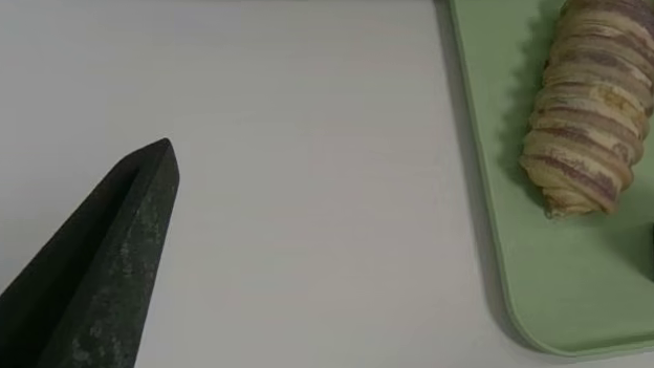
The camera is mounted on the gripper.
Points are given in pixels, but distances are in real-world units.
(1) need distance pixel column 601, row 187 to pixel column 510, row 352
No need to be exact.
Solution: 10 centimeters.
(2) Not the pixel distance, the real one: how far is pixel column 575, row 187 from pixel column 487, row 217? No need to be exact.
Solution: 5 centimeters.
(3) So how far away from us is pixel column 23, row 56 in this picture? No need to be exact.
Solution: 37 centimeters.
